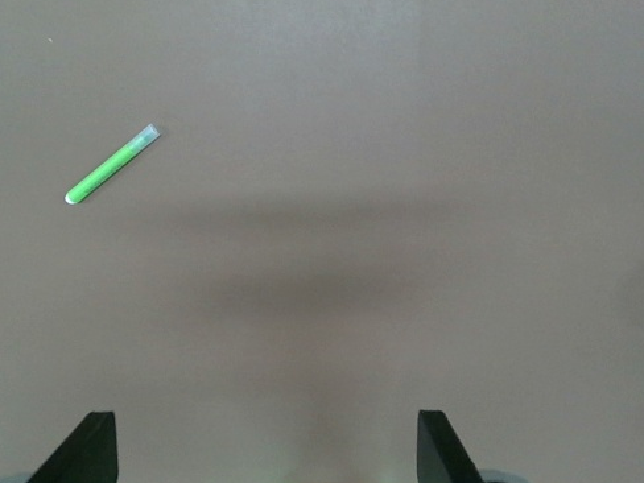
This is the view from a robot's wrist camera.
Q: Camera-wise, the spot at (69, 408) or the spot at (60, 93), which is closer?
A: The spot at (60, 93).
Q: Camera-wise, the spot at (354, 48) or the spot at (605, 463), which is closer?
A: The spot at (354, 48).
Q: Give me the depth of the spot at (374, 169).
A: About 56.7cm.
Q: distance from camera to the spot at (440, 148)?
A: About 56.2cm.
Q: Tell me how far into the scene the spot at (424, 48) sits, measured from the camera.
A: About 53.0cm.
Q: What's the spatial distance between the spot at (60, 93) and the spot at (69, 408)?
A: About 39.5cm.
Q: distance the spot at (374, 169) and the spot at (424, 48)
A: About 13.6cm.
